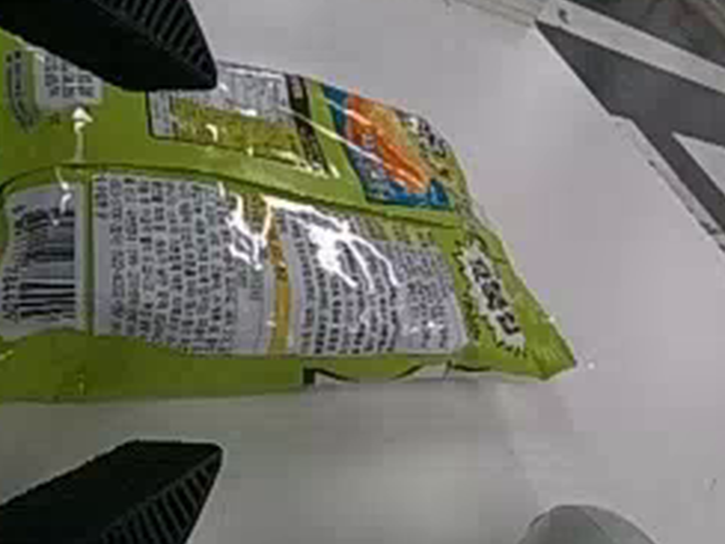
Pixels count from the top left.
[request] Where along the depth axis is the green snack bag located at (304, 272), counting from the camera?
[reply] 223 mm
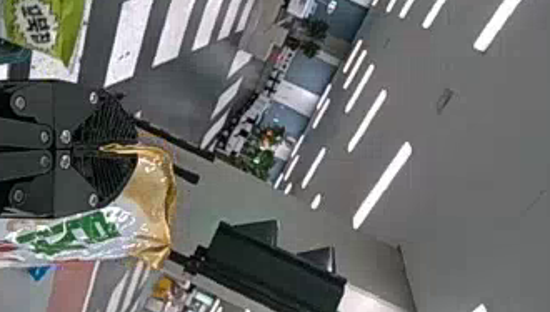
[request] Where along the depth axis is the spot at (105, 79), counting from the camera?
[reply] 2455 mm
